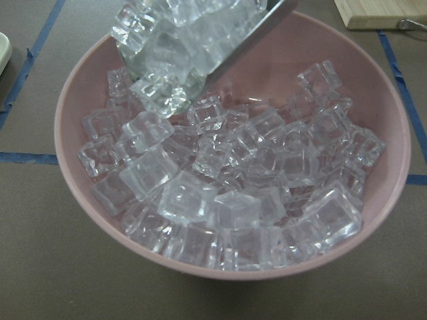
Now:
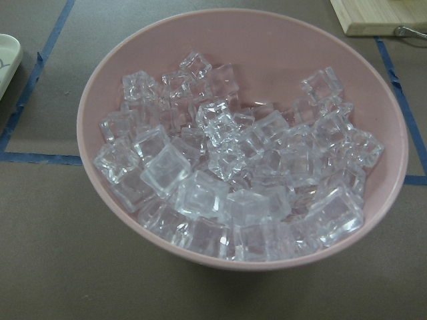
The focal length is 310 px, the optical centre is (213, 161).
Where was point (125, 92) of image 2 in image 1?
[110, 88]
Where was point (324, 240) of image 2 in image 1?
[319, 246]
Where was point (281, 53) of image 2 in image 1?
[276, 46]
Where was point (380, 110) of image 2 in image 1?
[381, 105]
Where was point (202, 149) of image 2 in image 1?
[194, 148]
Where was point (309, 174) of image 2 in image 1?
[305, 174]
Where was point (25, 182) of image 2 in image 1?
[11, 182]
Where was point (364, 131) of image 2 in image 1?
[364, 127]
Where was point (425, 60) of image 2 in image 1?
out of view
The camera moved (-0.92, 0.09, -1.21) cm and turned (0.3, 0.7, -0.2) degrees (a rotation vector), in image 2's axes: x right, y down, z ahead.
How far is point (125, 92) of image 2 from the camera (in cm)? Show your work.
In image 1: (110, 88)
Lens distortion: small
With the camera's turn undone = (110, 88) rotated by (-0.3, -0.7, 0.2) degrees = (106, 89)
Shift in x = 106 - 125 = -19 px
Pixels from centre = 106 - 213 = -107 px
Depth = (focal length × move right - pixels from centre × move ahead) / shift = (310 × (-0.92) - (-107) × (-1.21)) / (-19) = (-285.2 - 129.47) / (-19) = -414.67 / (-19) = 21.8 cm
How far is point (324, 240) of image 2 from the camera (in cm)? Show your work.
In image 1: (319, 246)
Lens distortion: small
With the camera's turn undone = (319, 246) rotated by (-0.3, -0.7, 0.2) degrees = (315, 248)
Shift in x = 315 - 324 = -9 px, too small to triangulate
Estimated depth ≈ 17.3 cm
